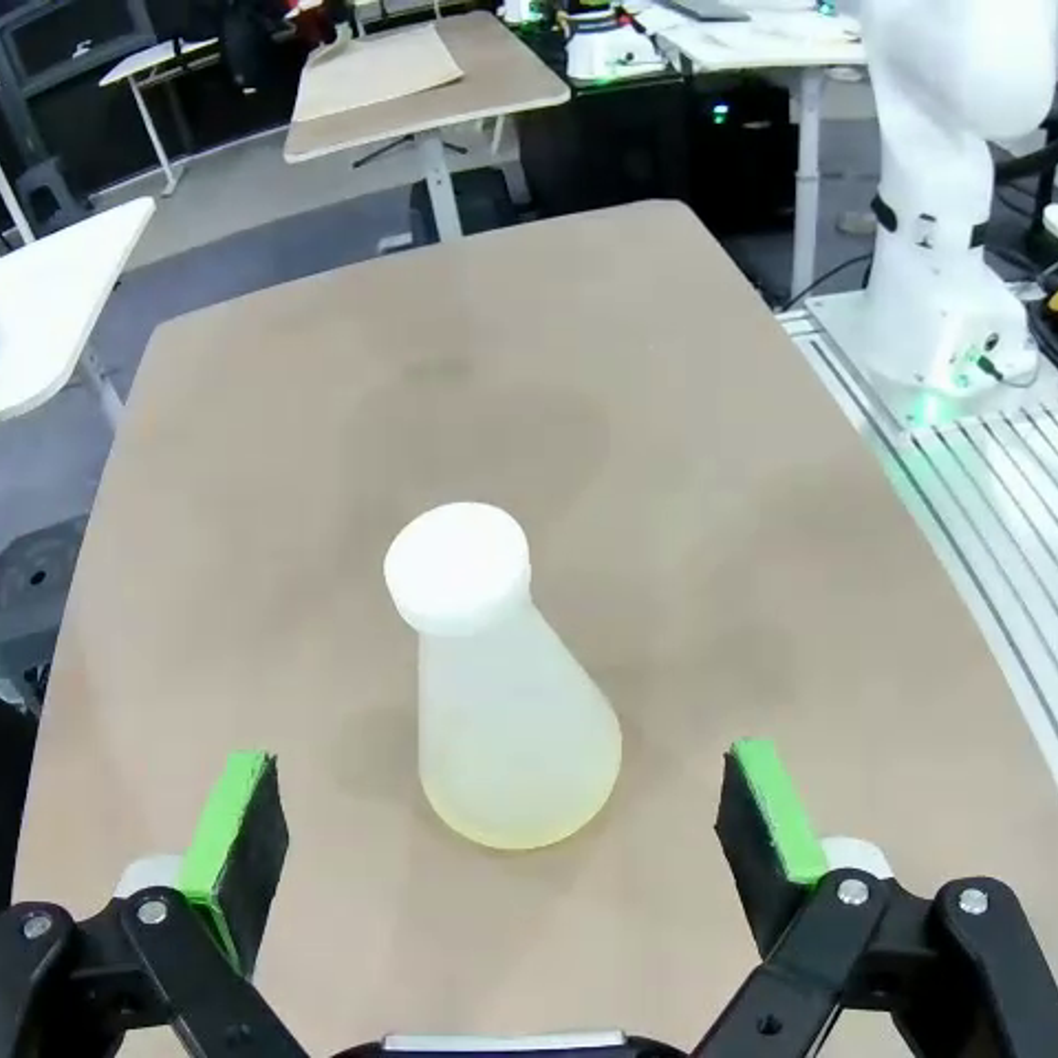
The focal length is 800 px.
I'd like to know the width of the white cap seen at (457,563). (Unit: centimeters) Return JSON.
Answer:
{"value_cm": 5.0}
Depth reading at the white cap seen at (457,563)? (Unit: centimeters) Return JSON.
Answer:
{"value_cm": 27.2}
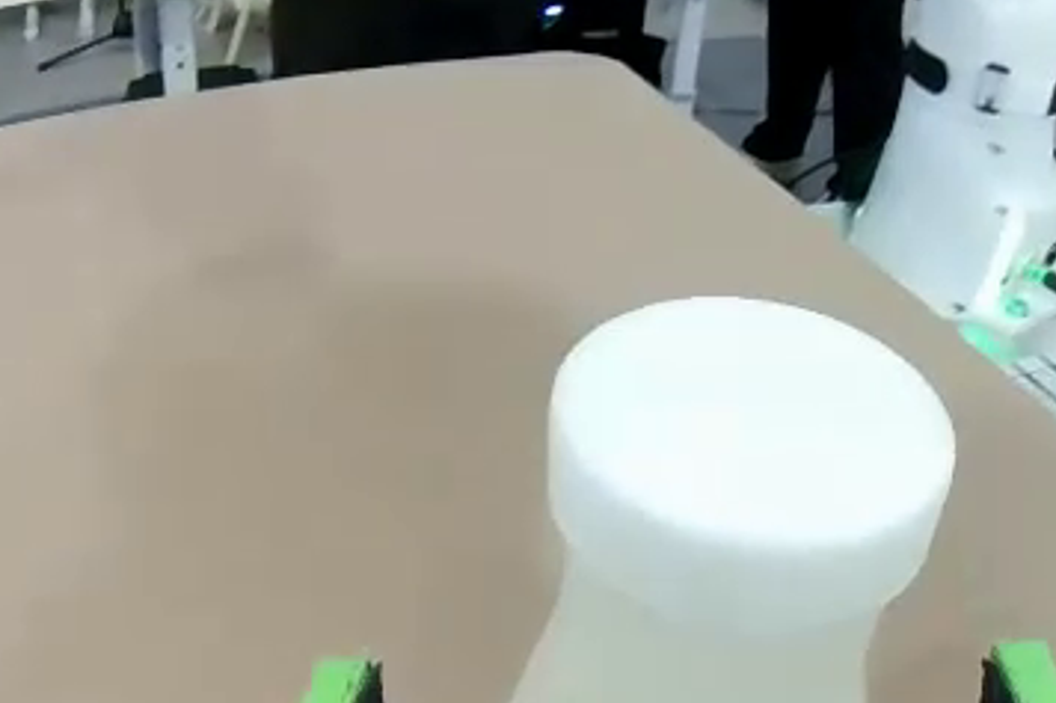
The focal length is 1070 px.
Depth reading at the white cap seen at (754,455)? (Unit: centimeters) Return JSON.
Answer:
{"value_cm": 11.9}
